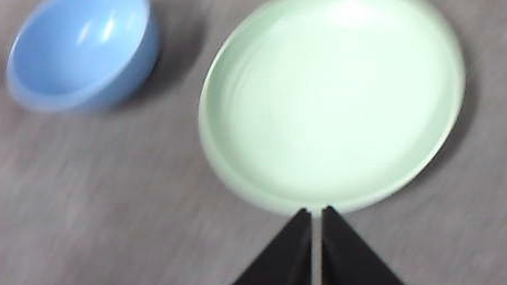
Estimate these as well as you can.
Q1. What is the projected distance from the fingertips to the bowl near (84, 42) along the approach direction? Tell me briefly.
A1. About 36.3 cm.

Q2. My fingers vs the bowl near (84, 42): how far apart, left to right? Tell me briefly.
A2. It's 21.8 cm to the left.

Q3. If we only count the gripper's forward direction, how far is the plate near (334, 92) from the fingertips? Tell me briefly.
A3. The plate near (334, 92): 26.9 cm.

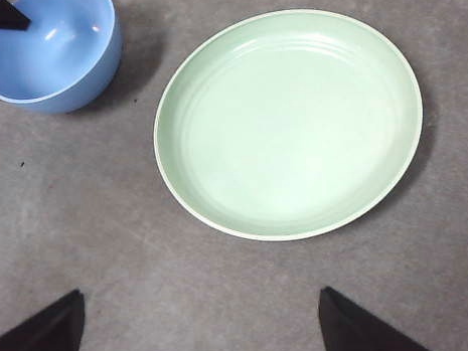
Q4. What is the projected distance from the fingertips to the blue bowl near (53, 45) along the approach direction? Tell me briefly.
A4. About 37.4 cm.

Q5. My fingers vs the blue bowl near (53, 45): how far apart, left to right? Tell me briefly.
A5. It's 14.7 cm to the left.

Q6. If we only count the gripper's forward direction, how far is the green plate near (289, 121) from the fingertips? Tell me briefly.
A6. The green plate near (289, 121): 25.8 cm.

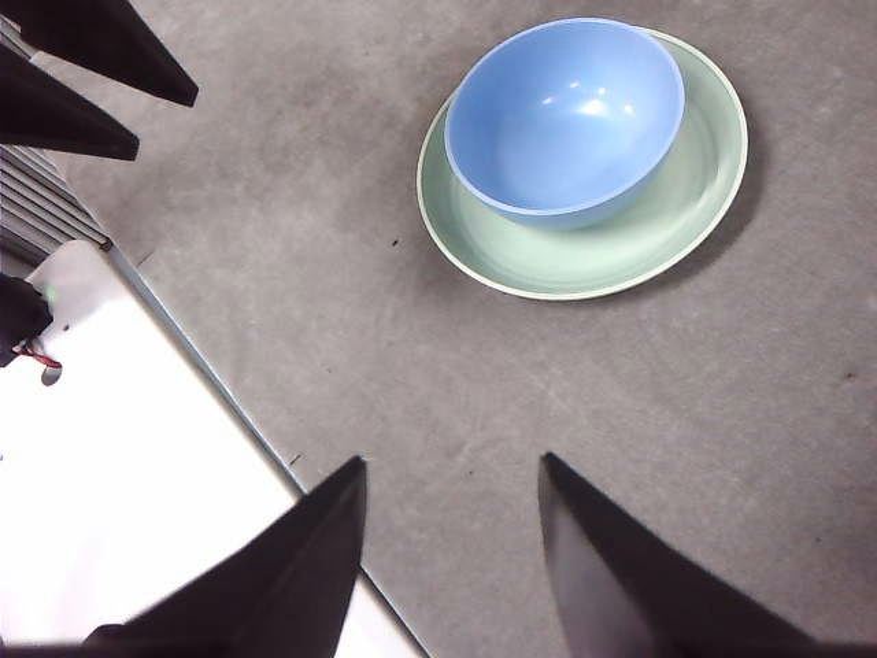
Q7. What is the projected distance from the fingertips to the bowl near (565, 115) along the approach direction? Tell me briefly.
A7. About 32.3 cm.

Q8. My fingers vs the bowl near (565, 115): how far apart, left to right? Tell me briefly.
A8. It's 7.5 cm to the right.

